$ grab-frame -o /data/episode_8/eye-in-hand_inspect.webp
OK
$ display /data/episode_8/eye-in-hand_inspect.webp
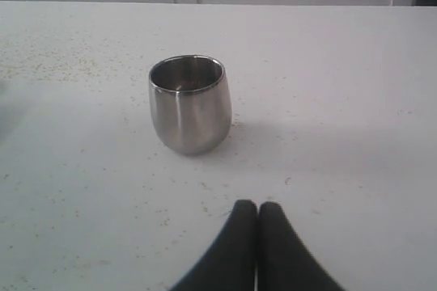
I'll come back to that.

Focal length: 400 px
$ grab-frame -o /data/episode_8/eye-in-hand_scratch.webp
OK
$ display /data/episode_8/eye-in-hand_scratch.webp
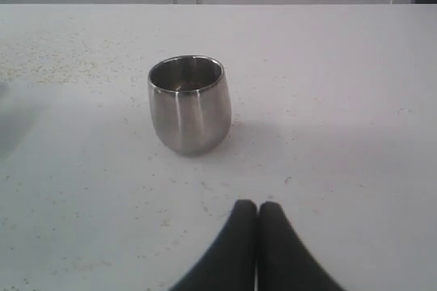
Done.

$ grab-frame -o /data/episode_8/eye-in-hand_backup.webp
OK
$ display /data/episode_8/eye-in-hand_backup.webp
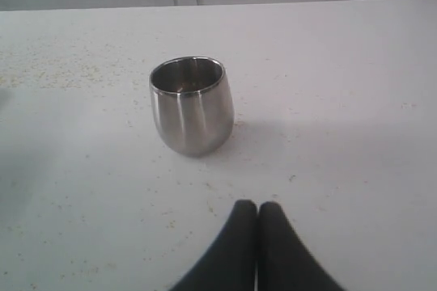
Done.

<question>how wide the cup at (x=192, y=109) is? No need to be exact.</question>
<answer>Approx. 3 inches</answer>
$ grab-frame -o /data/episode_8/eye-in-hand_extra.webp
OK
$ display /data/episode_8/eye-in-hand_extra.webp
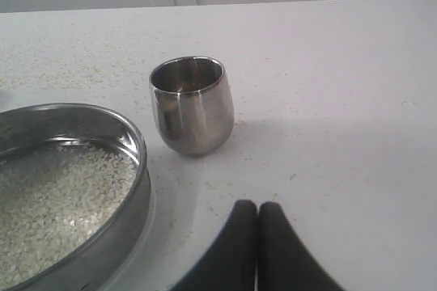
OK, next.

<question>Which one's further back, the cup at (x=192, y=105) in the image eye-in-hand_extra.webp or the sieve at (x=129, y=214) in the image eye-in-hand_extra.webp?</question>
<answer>The cup</answer>
